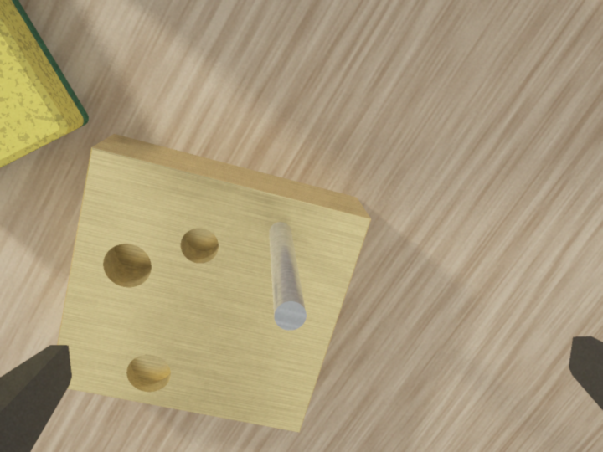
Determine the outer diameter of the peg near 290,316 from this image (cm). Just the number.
0.8
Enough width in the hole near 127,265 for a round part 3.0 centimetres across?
No
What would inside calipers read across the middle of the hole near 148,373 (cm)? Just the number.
1.7
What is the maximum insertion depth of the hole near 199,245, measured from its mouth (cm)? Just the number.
1.3
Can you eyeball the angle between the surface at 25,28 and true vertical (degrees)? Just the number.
2
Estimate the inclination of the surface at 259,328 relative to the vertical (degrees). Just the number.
90
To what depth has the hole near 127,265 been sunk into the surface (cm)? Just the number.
1.7
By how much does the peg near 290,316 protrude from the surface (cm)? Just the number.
6.6
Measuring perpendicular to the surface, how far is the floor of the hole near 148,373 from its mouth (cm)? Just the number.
0.7
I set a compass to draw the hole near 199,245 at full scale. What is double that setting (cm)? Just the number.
1.4
